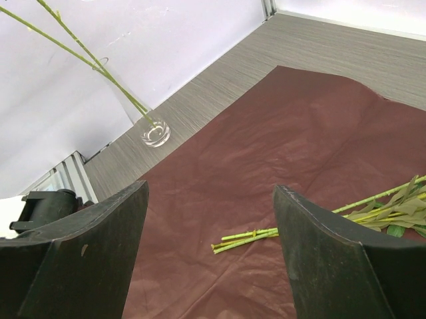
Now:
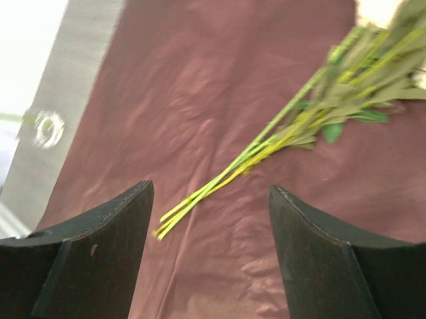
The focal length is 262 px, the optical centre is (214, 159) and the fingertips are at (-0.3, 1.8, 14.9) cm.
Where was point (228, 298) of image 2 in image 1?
out of view
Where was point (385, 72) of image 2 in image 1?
out of view
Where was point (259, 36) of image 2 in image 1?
[357, 145]
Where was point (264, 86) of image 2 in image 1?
[349, 179]
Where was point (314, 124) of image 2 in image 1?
[384, 220]
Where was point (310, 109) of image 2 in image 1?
[385, 209]
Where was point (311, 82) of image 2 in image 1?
[391, 191]
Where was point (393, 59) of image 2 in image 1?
out of view
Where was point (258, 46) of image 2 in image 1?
[354, 151]
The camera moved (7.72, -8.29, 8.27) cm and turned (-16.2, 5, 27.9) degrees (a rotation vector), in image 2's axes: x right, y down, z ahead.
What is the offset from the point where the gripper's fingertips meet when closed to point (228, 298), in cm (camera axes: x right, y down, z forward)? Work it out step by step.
Match in image 1: out of view, so can't triangulate
Depth by eye ≈ 28.3 cm
Right of the camera ≈ 1.6 cm
Down from the camera ≈ 15.3 cm
From the fingertips = (right, down, depth) - fingertips = (1.6, 15.3, 28.3) - (-0.3, 1.8, 14.9) = (1.9, 13.5, 13.4) cm
Is that point where the fingertips would close? no
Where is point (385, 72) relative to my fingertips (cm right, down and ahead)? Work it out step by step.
Match in image 1: out of view, so can't triangulate
Depth by eye ≈ 21.5 cm
Right of the camera ≈ 14.3 cm
Down from the camera ≈ -7.2 cm
From the fingertips = (right, down, depth) - fingertips = (14.3, -7.2, 21.5) - (-0.3, 1.8, 14.9) = (14.6, -9.0, 6.6) cm
Is that point where the fingertips would close? no
